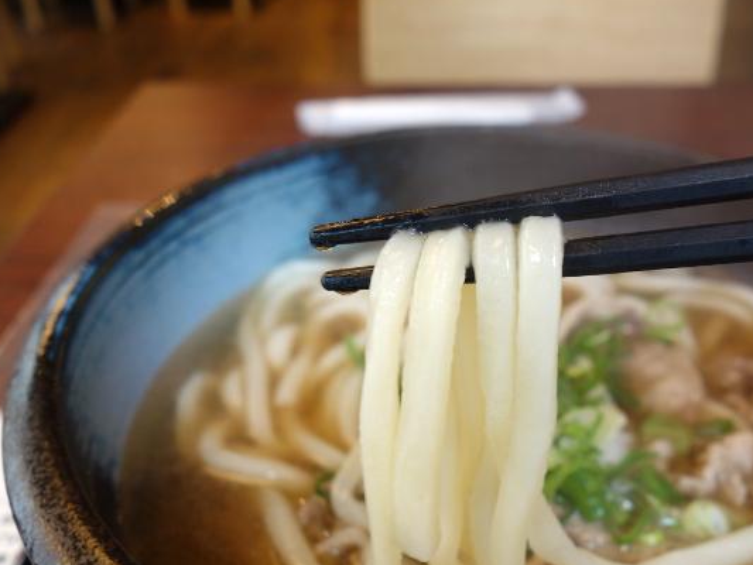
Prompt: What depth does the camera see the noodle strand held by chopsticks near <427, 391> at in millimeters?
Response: 194mm

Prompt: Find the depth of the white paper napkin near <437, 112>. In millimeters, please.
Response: 430mm

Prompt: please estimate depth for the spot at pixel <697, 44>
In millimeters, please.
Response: 507mm

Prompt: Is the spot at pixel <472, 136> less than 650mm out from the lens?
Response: yes

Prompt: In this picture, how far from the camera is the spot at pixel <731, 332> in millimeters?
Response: 311mm

